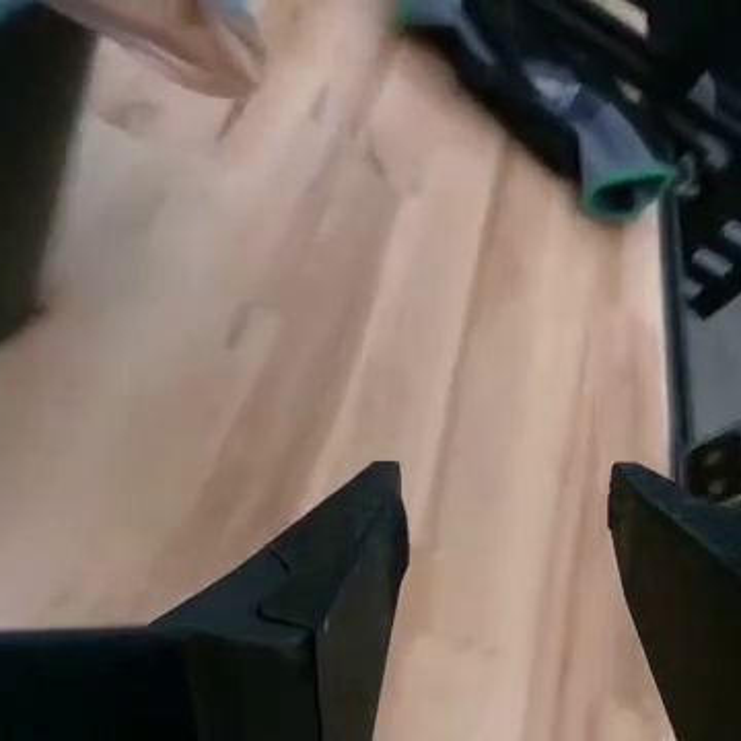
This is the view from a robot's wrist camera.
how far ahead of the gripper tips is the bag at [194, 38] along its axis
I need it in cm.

5.1

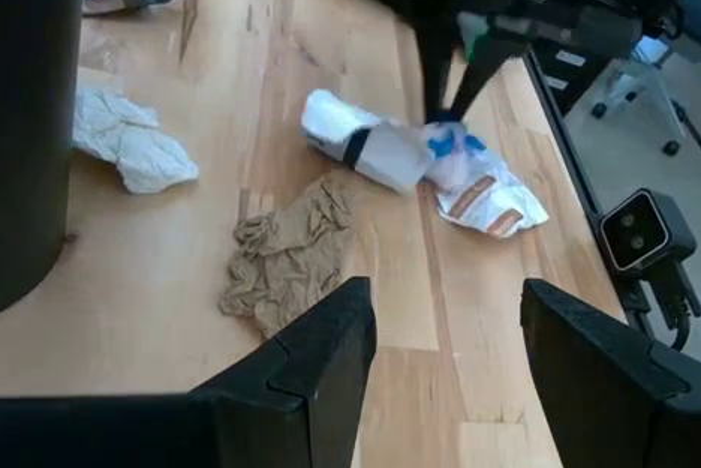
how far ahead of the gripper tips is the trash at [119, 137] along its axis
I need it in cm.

12.3

